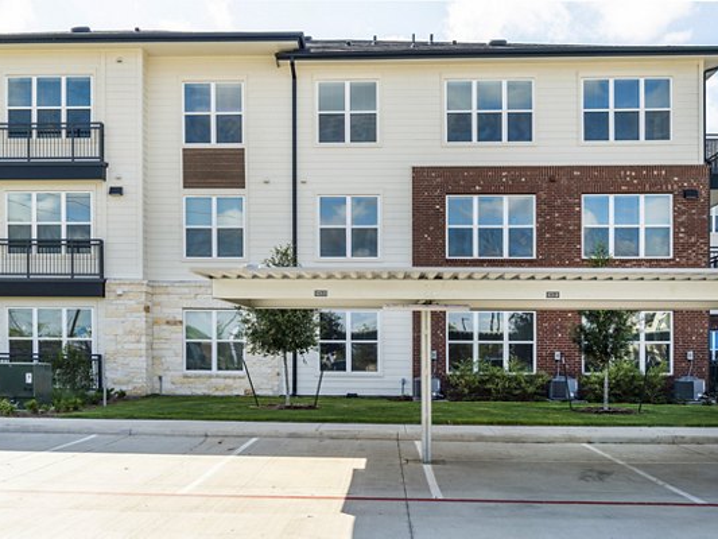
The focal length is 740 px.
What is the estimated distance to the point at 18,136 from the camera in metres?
21.5

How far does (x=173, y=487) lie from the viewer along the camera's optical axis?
1031 cm

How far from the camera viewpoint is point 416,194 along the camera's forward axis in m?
21.4

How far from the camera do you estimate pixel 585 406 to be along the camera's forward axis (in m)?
18.9

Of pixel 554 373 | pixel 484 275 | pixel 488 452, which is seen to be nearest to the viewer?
pixel 484 275

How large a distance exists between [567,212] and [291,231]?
798cm

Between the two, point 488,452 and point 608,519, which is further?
point 488,452

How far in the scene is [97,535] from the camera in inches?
314

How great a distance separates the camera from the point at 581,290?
11.3 meters

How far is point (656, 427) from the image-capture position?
15.4 m

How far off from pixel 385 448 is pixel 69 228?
12651 millimetres

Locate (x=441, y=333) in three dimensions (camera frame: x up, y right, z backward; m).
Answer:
(-1.84, 2.36, -21.32)

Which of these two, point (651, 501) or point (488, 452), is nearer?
point (651, 501)

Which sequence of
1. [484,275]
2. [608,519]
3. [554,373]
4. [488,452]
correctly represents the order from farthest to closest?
[554,373] > [488,452] > [484,275] > [608,519]

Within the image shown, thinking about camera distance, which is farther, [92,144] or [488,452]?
[92,144]

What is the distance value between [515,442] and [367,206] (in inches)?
370

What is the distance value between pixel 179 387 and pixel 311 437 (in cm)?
833

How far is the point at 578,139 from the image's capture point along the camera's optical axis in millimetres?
21432

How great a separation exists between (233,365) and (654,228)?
12795 millimetres

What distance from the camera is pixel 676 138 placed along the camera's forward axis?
69.9 feet

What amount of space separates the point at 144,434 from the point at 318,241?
8.62 meters

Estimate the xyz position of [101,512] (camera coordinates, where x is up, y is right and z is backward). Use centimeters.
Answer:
(-294, -311, -891)

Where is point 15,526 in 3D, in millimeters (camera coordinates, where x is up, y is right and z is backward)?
(-2894, -3874, -8299)
